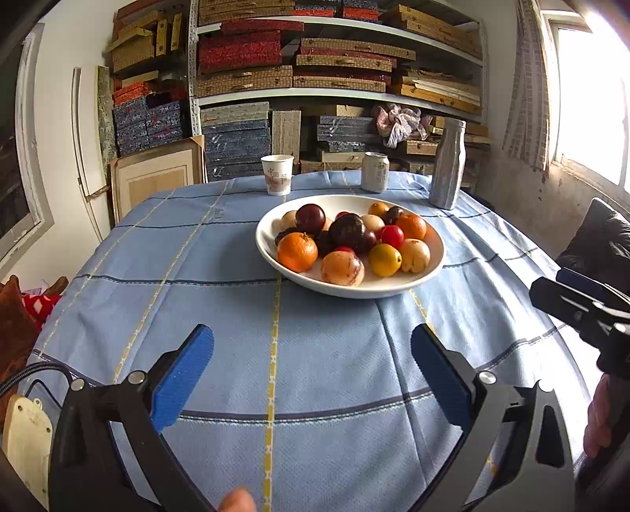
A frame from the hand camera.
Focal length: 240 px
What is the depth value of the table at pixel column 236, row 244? Approx. 0.354m.
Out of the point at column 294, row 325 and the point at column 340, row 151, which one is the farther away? The point at column 340, row 151.
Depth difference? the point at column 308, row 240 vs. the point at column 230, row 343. Approx. 0.061m.
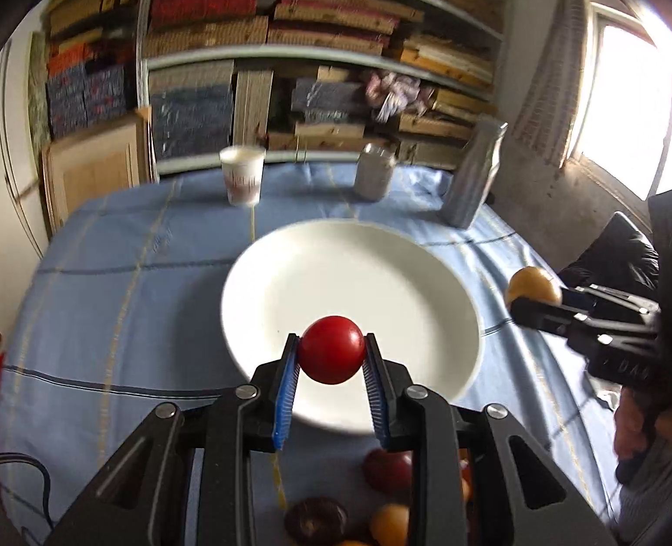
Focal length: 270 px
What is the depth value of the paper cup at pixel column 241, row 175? Approx. 0.364m.
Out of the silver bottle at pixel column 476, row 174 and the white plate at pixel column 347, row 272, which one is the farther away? The silver bottle.
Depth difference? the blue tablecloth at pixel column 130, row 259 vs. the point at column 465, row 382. Approx. 0.090m.
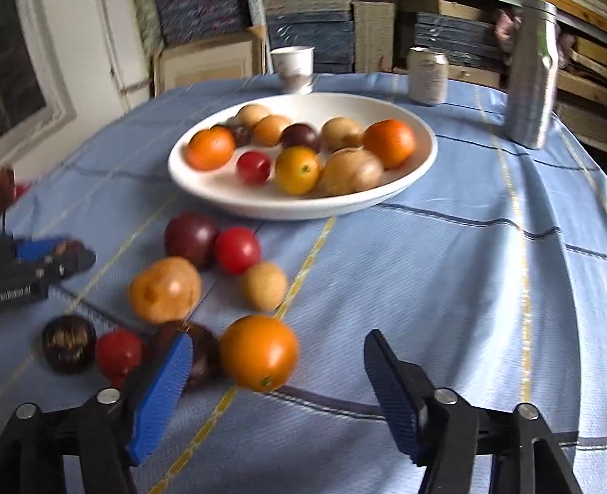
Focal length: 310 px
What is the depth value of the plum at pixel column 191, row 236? Approx. 0.188m.
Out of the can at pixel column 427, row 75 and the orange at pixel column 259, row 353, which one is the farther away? The can.
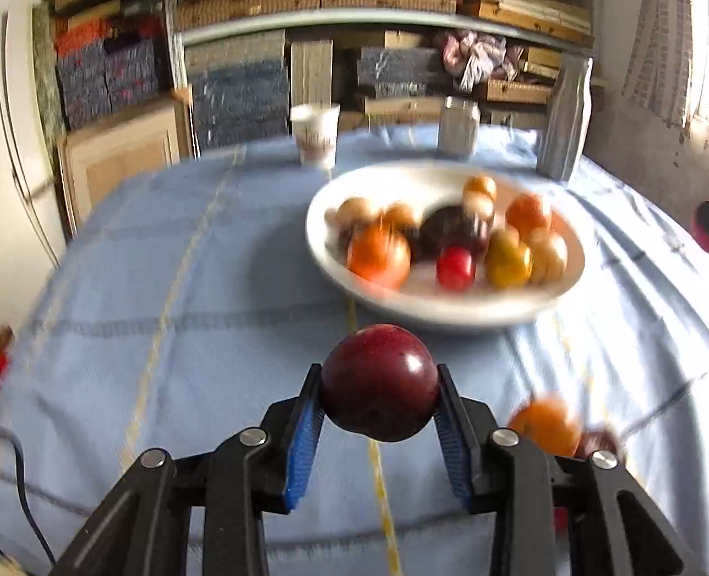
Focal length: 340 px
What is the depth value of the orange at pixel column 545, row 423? Approx. 0.142m.
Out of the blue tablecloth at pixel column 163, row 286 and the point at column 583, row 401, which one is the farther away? The blue tablecloth at pixel column 163, row 286.
